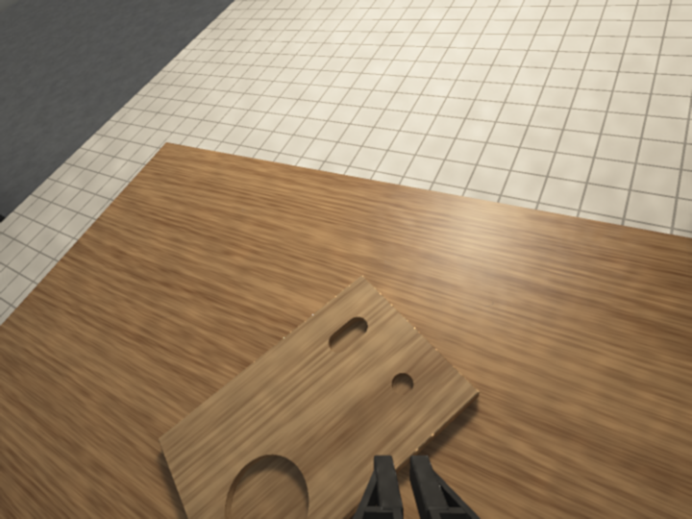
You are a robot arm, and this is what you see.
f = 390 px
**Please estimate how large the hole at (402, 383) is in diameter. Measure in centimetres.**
1.0 centimeters

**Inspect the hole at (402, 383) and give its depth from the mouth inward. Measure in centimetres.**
0.4 centimeters

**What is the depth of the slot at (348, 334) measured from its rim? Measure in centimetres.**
0.6 centimeters

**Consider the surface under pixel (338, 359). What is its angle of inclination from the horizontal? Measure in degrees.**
0 degrees

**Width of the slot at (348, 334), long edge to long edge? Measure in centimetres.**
1.2 centimeters

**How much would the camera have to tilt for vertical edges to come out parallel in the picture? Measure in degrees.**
54 degrees

